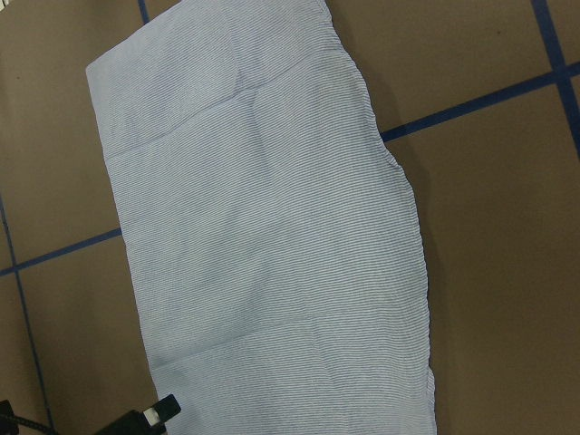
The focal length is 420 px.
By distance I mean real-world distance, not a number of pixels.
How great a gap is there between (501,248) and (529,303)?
0.051m

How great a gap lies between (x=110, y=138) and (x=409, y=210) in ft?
1.341

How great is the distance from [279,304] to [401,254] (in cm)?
14.6

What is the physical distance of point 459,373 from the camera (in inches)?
15.23

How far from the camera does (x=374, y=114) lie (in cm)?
40.8

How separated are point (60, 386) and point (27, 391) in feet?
0.299

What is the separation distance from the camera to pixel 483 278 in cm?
37.3

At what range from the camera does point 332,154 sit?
424 millimetres

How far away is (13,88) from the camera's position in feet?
2.173

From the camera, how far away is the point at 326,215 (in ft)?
1.420

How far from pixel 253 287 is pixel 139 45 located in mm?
338

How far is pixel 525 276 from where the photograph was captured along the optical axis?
35.7 cm

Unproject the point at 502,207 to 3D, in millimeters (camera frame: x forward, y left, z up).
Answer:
(363, -183, 7)

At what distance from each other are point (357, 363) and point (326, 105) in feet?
0.857

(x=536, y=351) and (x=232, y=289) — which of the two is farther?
(x=232, y=289)

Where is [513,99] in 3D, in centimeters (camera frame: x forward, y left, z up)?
(35.4, -18.8, 9.9)

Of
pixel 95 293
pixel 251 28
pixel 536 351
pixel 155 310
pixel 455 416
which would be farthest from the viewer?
pixel 95 293

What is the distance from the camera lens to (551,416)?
35.4 centimetres

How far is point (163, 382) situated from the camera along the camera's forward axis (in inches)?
21.59

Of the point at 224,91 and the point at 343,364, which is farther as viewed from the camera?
the point at 224,91

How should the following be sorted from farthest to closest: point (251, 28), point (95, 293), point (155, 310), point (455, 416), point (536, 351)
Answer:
point (95, 293)
point (155, 310)
point (251, 28)
point (455, 416)
point (536, 351)

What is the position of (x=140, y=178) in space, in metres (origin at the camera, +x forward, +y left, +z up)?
(0.549, 0.198, 0.050)

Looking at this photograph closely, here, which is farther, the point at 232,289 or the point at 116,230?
the point at 116,230
